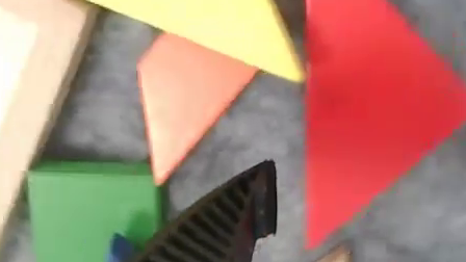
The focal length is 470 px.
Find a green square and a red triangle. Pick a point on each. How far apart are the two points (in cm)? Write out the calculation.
Green square: pixel (84, 203), depth ≈ 13.6 cm
Red triangle: pixel (384, 98), depth ≈ 13.1 cm
Gap across the image ≈ 9.0 cm
Depth gap = 13.6 - 13.1 = 0.5 cm
Straight-line distance = √(gap across the image² + depth gap²) = √(9.0² + 0.5²) = 9.0 cm
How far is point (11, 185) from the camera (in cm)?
13.3
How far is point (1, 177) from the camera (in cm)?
13.3
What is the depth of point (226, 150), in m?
0.143
